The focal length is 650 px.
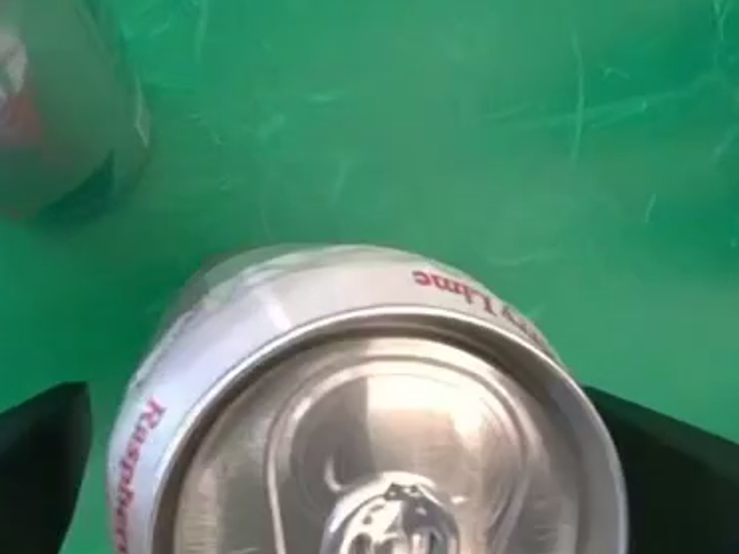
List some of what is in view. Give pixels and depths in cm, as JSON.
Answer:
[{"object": "silver can", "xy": [364, 473], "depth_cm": 7.8}]

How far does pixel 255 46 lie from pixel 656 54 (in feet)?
0.39

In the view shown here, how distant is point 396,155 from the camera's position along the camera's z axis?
18.7cm

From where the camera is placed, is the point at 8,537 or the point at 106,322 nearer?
the point at 8,537

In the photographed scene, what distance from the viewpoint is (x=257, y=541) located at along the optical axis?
0.252 feet

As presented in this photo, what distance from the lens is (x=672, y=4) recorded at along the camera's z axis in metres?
0.20

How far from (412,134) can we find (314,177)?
0.03m

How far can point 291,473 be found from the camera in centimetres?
7.6

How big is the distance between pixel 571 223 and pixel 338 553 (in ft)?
0.48

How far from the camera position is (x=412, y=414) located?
79mm

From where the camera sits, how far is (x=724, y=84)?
0.21 meters

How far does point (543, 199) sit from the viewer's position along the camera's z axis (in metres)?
0.20

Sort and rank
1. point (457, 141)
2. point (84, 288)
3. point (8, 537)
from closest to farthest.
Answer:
point (8, 537) → point (84, 288) → point (457, 141)

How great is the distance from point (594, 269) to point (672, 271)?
2.5cm

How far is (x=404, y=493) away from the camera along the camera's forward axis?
0.255ft

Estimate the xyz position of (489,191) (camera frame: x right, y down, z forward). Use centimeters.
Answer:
(3.4, -2.5, 19.4)

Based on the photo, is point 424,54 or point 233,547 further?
point 424,54

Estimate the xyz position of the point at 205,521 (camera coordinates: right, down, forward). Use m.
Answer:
(-0.020, 0.030, 0.076)
